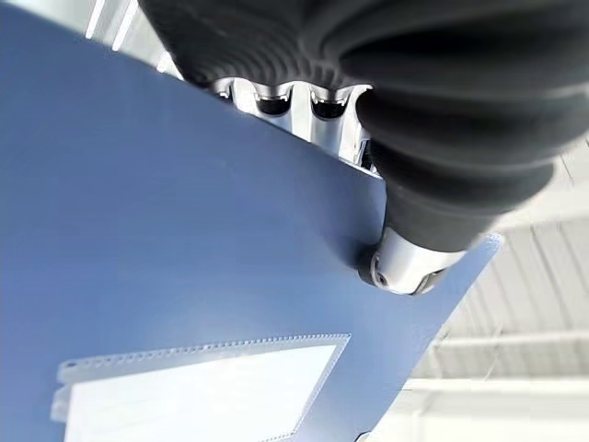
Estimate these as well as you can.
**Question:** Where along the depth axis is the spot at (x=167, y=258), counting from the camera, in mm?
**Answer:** 88

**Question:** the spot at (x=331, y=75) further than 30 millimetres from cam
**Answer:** yes

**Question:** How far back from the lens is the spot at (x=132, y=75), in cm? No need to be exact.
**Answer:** 6

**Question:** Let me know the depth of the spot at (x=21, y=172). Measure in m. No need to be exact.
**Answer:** 0.06

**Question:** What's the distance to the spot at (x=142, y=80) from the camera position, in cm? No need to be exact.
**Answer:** 6

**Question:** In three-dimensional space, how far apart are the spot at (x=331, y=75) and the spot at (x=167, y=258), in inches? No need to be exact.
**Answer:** 3

